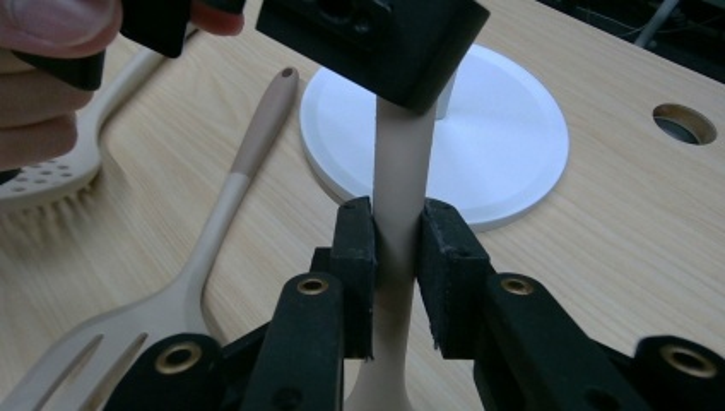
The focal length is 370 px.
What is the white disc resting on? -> A wood-grain tabletop
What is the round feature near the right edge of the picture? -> A round hole
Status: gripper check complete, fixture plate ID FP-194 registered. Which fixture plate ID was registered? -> The registered fixture plate ID is FP-194.
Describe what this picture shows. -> A black gripper holds the handle of a beige utensil above a wood-grain table, with other kitchen utensils, a white disc and part of a hand in view.
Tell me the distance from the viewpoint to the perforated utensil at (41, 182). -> roughly 23.3 centimeters
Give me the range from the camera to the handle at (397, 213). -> roughly 8.2 centimeters
